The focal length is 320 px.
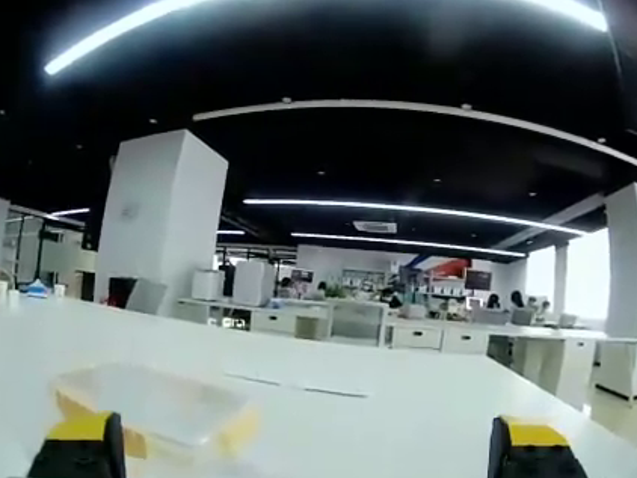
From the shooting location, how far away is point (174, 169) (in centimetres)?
305.2

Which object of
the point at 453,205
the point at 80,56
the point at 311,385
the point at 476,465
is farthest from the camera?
the point at 453,205

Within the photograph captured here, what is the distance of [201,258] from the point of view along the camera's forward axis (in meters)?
3.529

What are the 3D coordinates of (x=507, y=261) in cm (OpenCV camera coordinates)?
(394.8, 34.6, 579.9)

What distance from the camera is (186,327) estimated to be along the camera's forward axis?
113.2cm

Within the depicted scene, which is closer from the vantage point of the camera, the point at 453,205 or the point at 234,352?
the point at 234,352

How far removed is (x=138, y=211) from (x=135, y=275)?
2.270 feet

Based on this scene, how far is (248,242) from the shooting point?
5.830 m

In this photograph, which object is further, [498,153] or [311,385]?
[498,153]

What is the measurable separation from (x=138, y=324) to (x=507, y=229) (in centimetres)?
613.8

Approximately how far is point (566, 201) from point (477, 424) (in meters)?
5.364

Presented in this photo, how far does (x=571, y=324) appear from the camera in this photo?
425.9 cm

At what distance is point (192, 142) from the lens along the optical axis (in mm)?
3266

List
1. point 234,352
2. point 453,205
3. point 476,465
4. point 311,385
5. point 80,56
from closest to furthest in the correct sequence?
1. point 476,465
2. point 311,385
3. point 234,352
4. point 80,56
5. point 453,205

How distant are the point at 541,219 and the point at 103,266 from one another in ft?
22.653

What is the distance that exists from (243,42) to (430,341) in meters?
2.794

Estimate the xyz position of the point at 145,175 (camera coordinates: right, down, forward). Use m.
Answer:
(-1.896, -0.763, 3.131)

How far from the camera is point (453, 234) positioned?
5570mm

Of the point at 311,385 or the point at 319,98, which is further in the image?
the point at 319,98

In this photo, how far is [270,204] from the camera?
542.9 centimetres

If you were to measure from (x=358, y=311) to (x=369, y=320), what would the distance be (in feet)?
0.343

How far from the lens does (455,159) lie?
3.671 meters

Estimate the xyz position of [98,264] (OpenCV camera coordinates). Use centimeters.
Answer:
(-254.4, 21.4, 306.2)
